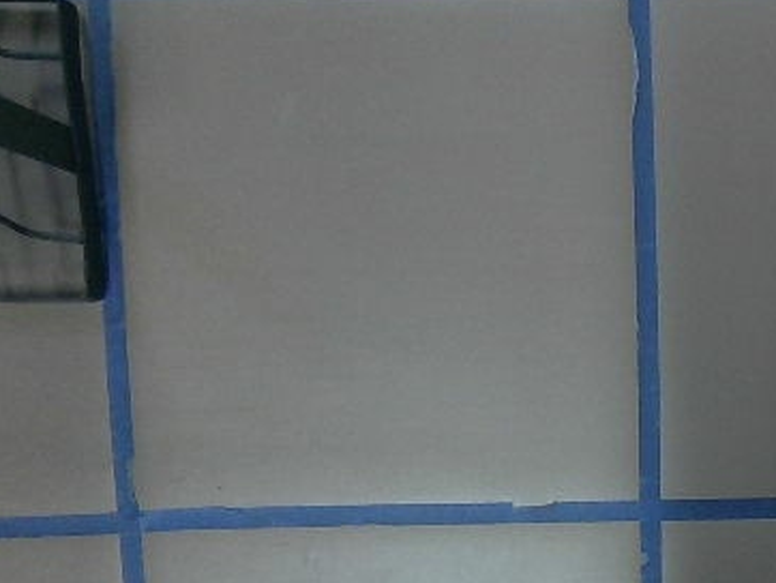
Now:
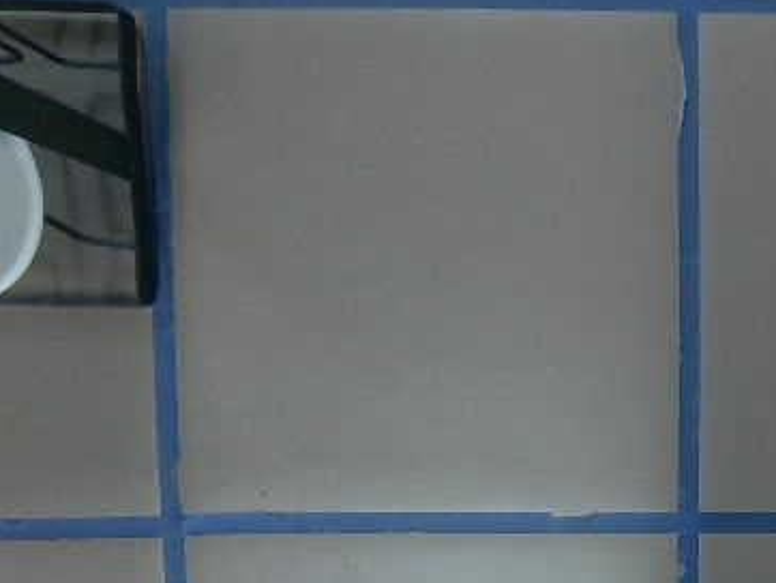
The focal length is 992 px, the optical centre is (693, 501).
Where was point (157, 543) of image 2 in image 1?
[114, 540]
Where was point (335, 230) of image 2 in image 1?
[286, 220]
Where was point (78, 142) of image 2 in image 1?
[18, 134]
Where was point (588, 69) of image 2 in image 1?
[539, 52]
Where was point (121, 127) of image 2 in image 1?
[65, 119]
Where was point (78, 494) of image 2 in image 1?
[32, 491]
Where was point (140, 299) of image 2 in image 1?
[89, 293]
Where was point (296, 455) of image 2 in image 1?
[253, 449]
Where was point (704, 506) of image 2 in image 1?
[666, 494]
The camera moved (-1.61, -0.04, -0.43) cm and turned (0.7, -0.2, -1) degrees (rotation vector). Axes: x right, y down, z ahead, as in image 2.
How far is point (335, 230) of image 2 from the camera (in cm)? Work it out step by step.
In image 1: (286, 220)
Lens distortion: small
Corrected for the turn = (286, 220) rotated by (-0.7, 0.2, 1) degrees = (296, 226)
Shift in x = 296 − 335 = -39 px
Pixels from centre = 296 − 693 = -397 px
Depth = (focal length × move right − pixels from centre × move ahead) ÷ shift = (992 × (-1.61) − (-397) × (-0.43)) ÷ (-39) = (-1597.12 − 170.71) ÷ (-39) = -1767.83 ÷ (-39) = 45.3 cm
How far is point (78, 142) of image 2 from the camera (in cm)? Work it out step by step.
In image 1: (18, 134)
Lens distortion: small
Corrected for the turn = (18, 134) rotated by (-0.7, 0.2, 1) degrees = (32, 137)
Shift in x = 32 − 78 = -46 px
Pixels from centre = 32 − 693 = -661 px
Depth = (focal length × move right − pixels from centre × move ahead) ÷ shift = (992 × (-1.61) − (-661) × (-0.43)) ÷ (-46) = (-1597.12 − 284.23) ÷ (-46) = -1881.35 ÷ (-46) = 40.9 cm
